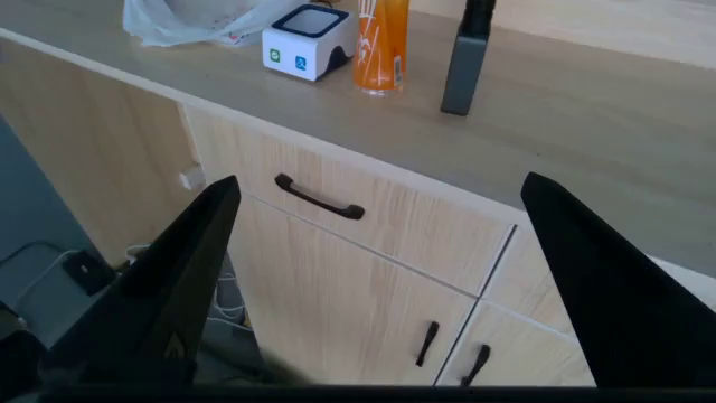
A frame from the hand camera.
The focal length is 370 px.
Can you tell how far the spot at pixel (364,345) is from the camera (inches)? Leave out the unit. 22.7
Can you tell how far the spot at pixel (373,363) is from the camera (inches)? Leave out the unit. 23.8
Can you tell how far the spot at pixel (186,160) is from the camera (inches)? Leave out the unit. 61.3
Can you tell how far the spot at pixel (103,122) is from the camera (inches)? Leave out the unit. 48.4
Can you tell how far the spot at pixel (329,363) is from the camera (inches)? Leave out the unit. 29.3
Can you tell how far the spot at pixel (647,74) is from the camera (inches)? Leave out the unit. 20.9
